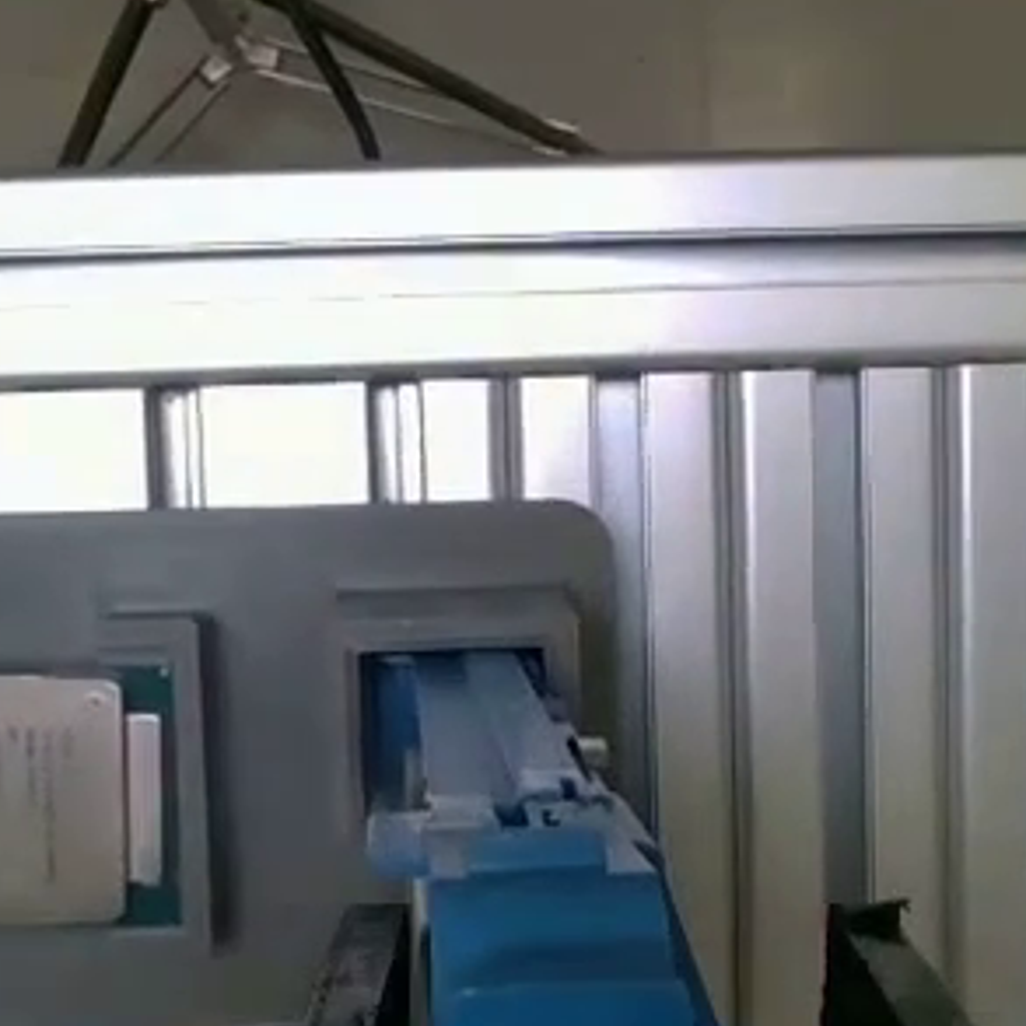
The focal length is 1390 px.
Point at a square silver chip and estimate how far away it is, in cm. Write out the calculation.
Pixel: (8, 758)
Edge pixels: (10, 677), (10, 922)
Span in pixels = 922 - 677 = 245 px
True span ~ 4.2 cm
Distance from the camera = focal length * true span / span in pixels = 1390 * 4.2 / 245 = 23.8 cm
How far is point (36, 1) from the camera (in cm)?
102.5
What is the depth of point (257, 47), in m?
0.938
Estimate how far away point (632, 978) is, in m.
0.108
